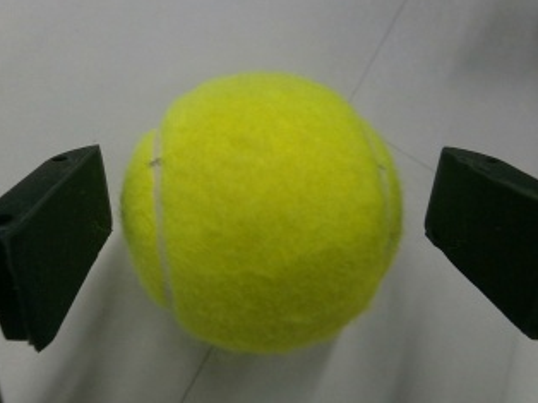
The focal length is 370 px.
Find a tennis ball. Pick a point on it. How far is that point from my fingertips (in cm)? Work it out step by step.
Where the fingertips would meet: pixel (261, 181), depth ≈ 10.8 cm
Tennis ball: pixel (261, 194), depth ≈ 6.3 cm
Forward = object depth - fingertip depth = 6.3 - 10.8 = -4.5 cm
Right of the fingertips ≈ -0.2 cm
Down from the fingertips ≈ 0.4 cm
Straight-line distance = √(forward² + right² + down²) = √((-4.5)² + (-0.2)² + 0.4²) = 4.5 cm
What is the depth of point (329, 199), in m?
0.07
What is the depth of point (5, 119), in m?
0.12
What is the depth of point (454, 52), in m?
0.18
